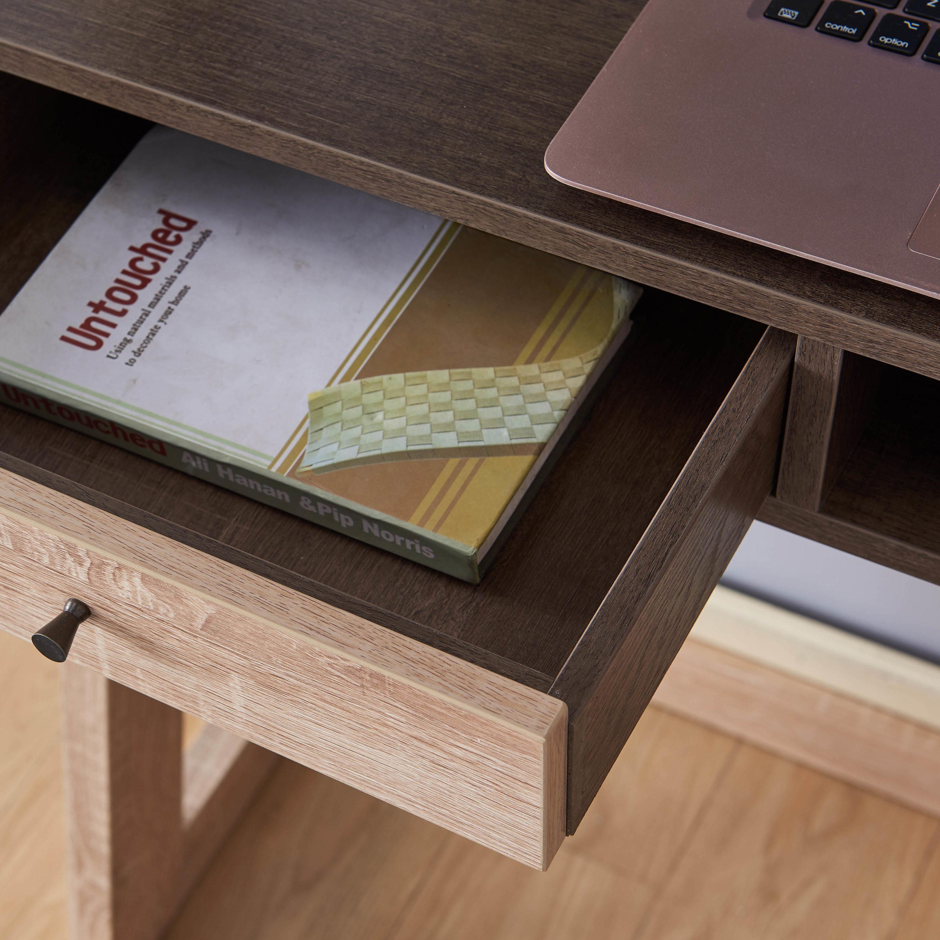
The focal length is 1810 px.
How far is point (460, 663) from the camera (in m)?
0.524
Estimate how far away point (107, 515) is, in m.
0.557
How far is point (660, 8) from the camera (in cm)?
60.4
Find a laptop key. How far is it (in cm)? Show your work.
Pixel: (899, 34)
Edges: (871, 35), (926, 34)
Span in pixels = sqrt((926 - 871)**2 + (35 - 34)**2) = 55 px
True span ~ 1.8 cm
Distance = focal length * true span / span in pixels = 1810 * 1.8 / 55 = 59.2 cm
